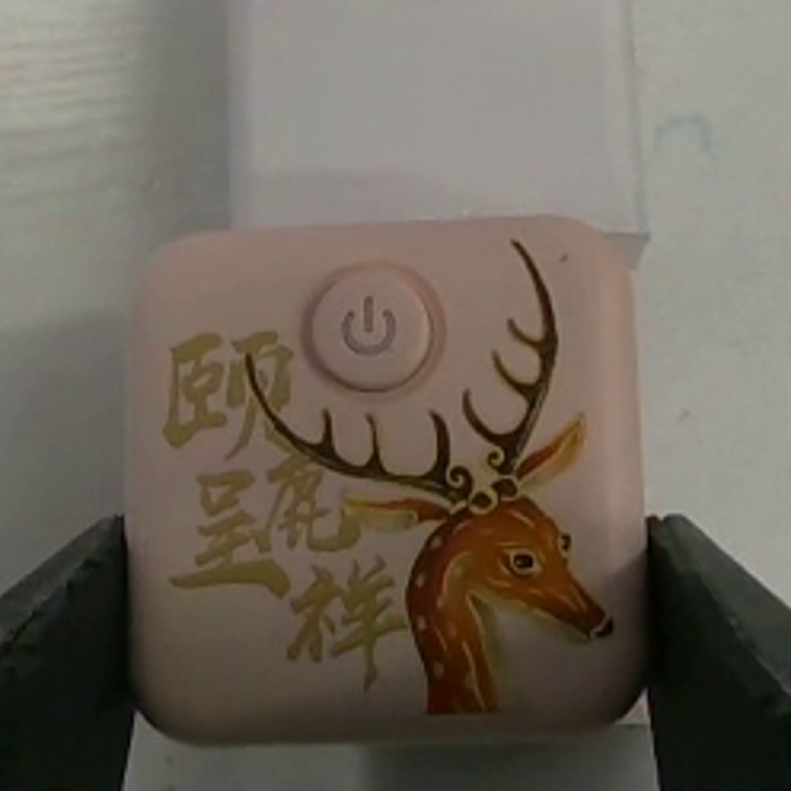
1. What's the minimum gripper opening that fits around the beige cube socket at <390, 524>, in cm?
About 5.4 cm.
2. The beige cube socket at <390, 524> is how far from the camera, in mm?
About 128 mm.
